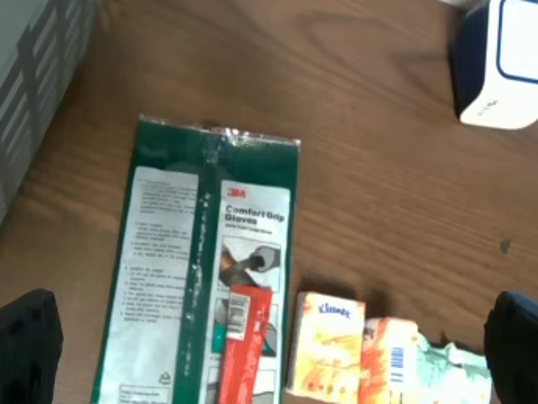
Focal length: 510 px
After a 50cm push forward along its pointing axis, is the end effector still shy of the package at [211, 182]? nope
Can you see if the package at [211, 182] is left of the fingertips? yep
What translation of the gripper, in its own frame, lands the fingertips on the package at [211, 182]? left: 4.8cm, then down: 14.6cm, then forward: 29.2cm
